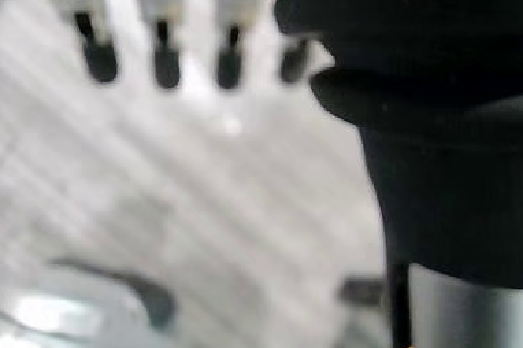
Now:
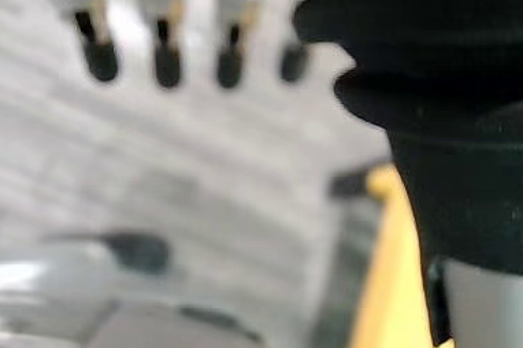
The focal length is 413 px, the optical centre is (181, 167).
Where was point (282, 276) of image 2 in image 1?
out of view
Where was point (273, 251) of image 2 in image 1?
[273, 337]
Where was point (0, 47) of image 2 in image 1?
[78, 72]
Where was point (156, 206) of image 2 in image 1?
[175, 259]
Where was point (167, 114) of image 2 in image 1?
[209, 175]
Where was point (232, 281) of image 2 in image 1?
out of view
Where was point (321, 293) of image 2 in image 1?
out of view
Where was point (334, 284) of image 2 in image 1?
out of view
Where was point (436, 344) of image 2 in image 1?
on the gripper
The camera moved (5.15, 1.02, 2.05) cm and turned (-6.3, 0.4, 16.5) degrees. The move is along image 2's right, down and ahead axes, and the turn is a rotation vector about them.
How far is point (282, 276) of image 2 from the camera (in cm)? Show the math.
Same point in image 1: out of view, so can't triangulate
Depth by eye ≈ 61.1 cm
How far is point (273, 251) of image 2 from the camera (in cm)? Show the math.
Same point in image 1: (273, 337)
Lens distortion: small
Without the rotation = (273, 337) rotated by (6.3, -0.4, -16.5) degrees = (303, 255)
Parallax in x = 303 - 273 = 30 px
Pixels from centre = 303 - 181 = 122 px
Depth = (focal length * move right - pixels from centre * move ahead) / parallax = (413 * 5.15 - 122 * 2.05) / 30 = (2126.95 - 250.1) / 30 = 1876.85 / 30 = 62.6 cm
